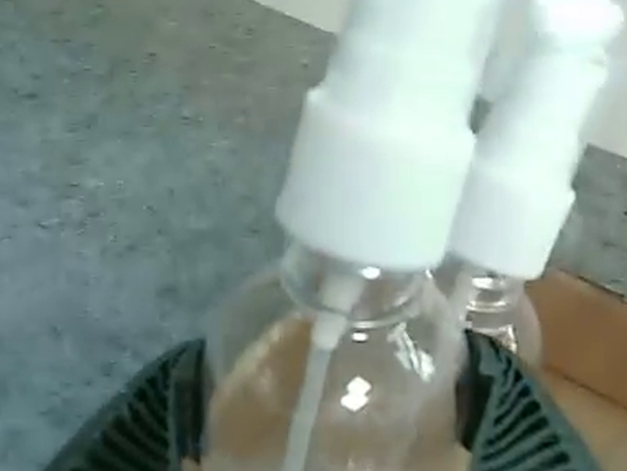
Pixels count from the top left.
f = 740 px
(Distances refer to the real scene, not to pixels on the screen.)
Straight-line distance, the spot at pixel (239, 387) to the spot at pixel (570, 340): 17.0 cm.
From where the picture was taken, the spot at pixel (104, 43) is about 38.6 cm away.
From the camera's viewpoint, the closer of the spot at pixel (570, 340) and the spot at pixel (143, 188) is the spot at pixel (570, 340).
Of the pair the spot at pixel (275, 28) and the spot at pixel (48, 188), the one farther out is the spot at pixel (275, 28).
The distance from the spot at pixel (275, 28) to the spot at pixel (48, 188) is 17.4 cm.
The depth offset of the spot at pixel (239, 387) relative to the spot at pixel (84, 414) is -11.8 cm.
